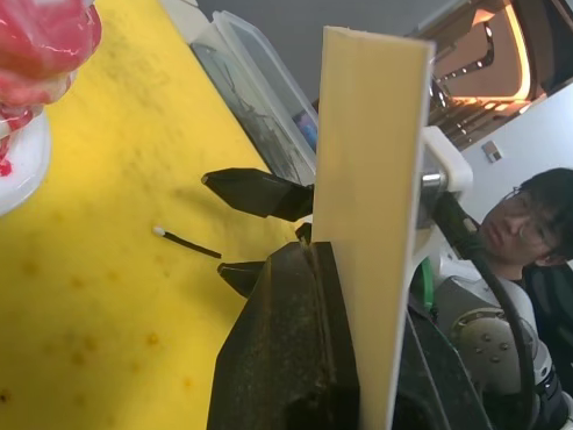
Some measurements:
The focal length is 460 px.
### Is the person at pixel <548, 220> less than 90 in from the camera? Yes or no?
yes

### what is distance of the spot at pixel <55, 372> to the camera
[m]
Its depth is about 0.139 m.

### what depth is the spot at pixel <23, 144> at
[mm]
160 mm, roughly.

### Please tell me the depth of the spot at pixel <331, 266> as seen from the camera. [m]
I'd estimate 0.075 m.

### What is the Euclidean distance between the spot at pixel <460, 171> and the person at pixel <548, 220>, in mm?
roughly 817 mm

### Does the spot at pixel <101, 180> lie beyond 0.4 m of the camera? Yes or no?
no

